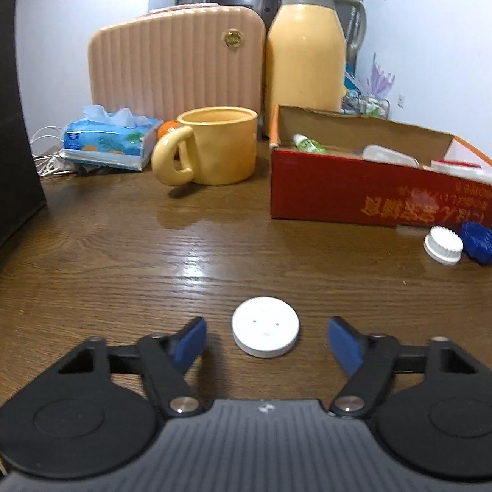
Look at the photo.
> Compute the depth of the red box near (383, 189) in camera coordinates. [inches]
~9.4 in
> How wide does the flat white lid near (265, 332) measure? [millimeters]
~41 mm
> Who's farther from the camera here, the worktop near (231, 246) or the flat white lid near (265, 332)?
the worktop
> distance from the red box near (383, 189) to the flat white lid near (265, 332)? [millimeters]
~167 mm
